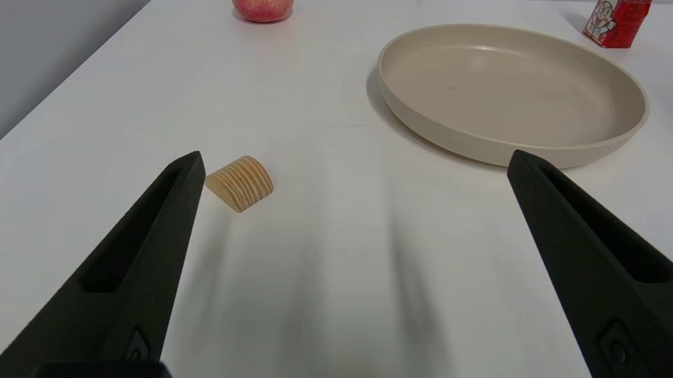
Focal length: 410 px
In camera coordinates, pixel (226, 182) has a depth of 25.2 centimeters.
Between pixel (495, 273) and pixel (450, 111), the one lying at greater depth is pixel (450, 111).
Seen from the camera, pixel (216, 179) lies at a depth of 25.6 centimeters.
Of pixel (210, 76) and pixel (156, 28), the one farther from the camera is pixel (156, 28).
